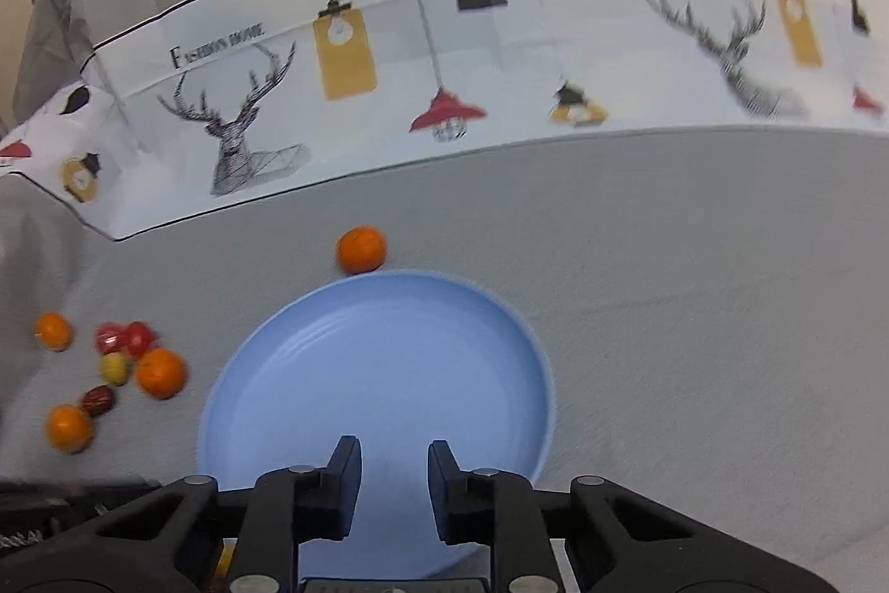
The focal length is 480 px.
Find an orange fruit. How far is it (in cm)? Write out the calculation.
Position in the image: (362, 247)
Endpoints: (336, 249), (386, 249)
Apparent size = 386 - 336 = 50 px
True size ≈ 3.7 cm
Depth = focal length * true size / apparent size = 480 * 3.7 / 50 = 35.5 cm
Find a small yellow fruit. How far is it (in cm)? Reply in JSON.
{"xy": [112, 364], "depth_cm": 33.5}
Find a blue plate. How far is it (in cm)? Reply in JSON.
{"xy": [400, 362], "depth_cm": 29.1}
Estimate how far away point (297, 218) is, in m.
0.426
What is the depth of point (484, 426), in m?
0.249
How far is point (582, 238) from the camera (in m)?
0.324
